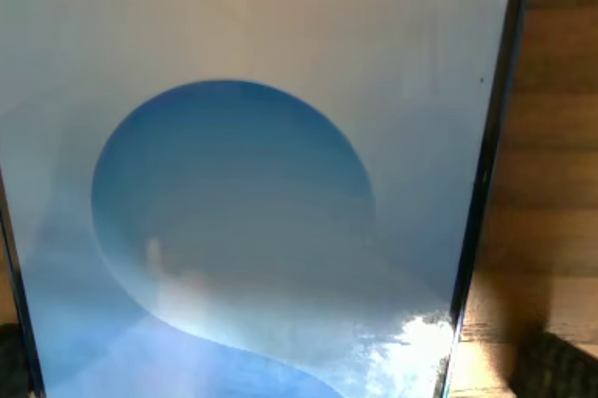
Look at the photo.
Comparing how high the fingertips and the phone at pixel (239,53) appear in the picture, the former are lower.
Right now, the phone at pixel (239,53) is 6 centimetres from the gripper tips.
